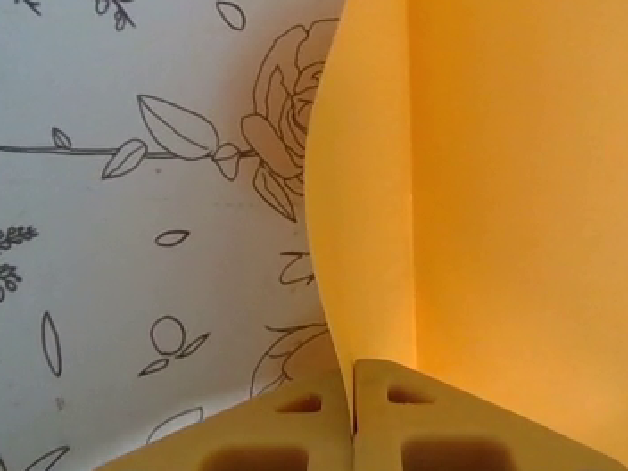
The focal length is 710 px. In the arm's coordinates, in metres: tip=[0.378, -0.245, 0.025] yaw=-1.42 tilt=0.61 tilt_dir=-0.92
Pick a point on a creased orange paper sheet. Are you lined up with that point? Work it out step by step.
Creased orange paper sheet: at (611, 172)
Where the gripper would land if lowered vertically: (306, 358)
Error right in the image ≈ 0.045 m
Error up in the image ≈ 0.025 m
Image right, in the arm's axes = (cos(yaw), sin(yaw)) = (cos(-1.42), sin(-1.42)) = (0.150, -0.989)
Image up, in the arm's axes = (-sin(yaw), cos(yaw)) = (0.989, 0.150)
Move = error right * image right + error up * image up = 0.045 * (0.150, -0.989) + 0.025 * (0.989, 0.150) = (0.031, -0.041) m
Goal = tip + move = (0.378, -0.245) + (0.031, -0.041) = (0.409, -0.286) m
Length of the move = sqrt(0.031^2 + (-0.041)^2) = 0.051 m
Lined up (within 0.02 m)? 0.051 >= 0.02, so no
